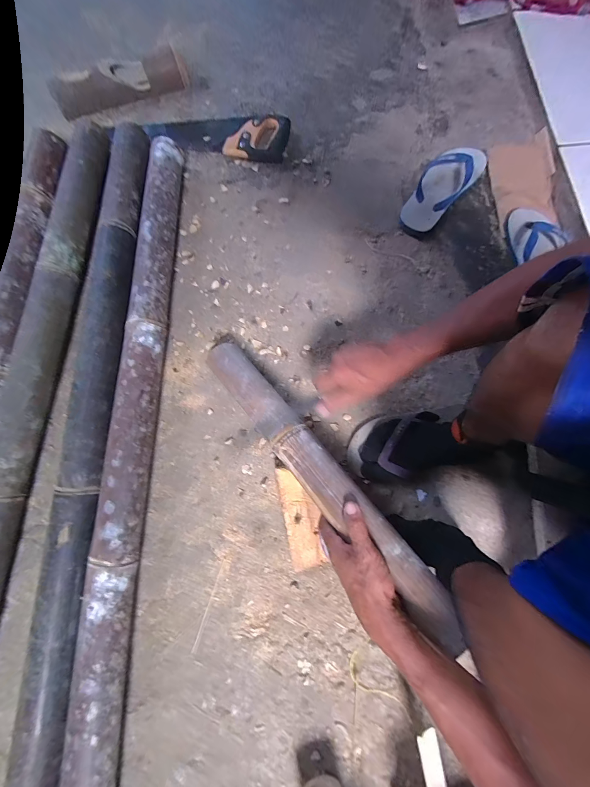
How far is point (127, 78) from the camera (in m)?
0.646
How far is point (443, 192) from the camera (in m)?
0.655
